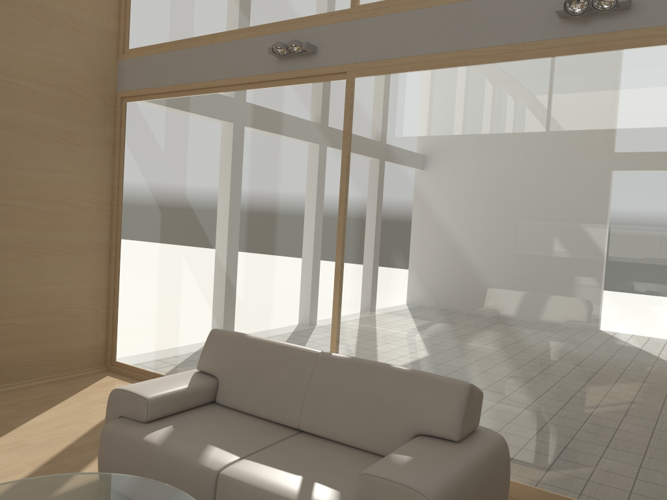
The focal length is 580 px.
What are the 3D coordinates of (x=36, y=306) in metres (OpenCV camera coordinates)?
(-2.59, 0.50, 5.05)

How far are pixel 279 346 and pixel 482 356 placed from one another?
1244 millimetres

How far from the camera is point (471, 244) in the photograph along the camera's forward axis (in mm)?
3584

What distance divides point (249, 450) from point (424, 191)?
1.93m

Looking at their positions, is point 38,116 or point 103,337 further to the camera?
point 103,337

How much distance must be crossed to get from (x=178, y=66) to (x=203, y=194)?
1172 millimetres

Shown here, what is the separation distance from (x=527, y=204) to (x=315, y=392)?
1637 millimetres

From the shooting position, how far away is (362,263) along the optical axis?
4025mm

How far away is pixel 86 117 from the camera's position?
5.30 meters

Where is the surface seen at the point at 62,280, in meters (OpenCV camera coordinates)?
(-2.45, 0.28, 5.23)

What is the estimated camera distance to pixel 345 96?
4.09 metres

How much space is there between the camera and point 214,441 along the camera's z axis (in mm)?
2965

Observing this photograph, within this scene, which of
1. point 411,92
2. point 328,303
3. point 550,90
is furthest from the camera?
point 328,303

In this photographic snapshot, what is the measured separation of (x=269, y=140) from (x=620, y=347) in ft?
9.33

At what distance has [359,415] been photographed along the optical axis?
2.98 metres

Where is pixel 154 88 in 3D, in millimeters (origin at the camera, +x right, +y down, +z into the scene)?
(-1628, -1468, 5240)

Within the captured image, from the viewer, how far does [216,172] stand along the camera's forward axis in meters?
4.85

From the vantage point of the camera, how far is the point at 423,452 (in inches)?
102

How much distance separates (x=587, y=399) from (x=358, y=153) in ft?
6.94

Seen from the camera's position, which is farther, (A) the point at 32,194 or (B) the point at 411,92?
(A) the point at 32,194

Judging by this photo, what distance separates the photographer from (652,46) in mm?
3026

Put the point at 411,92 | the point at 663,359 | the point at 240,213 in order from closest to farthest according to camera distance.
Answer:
the point at 663,359 → the point at 411,92 → the point at 240,213

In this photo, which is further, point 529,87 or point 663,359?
point 529,87
